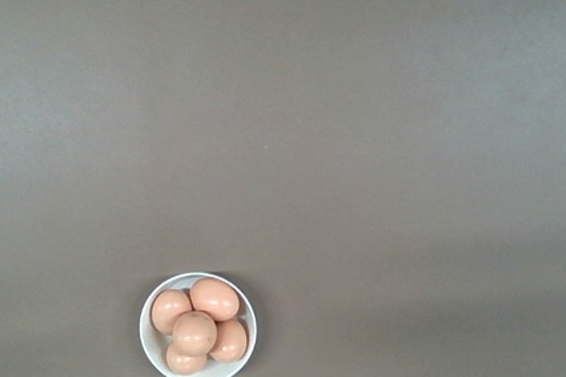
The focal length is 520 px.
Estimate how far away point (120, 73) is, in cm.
53.8
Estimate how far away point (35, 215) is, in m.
0.56
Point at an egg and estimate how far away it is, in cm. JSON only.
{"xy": [213, 296], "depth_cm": 51.0}
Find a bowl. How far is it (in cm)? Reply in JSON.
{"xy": [216, 372], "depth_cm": 53.1}
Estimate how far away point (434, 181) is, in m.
0.54
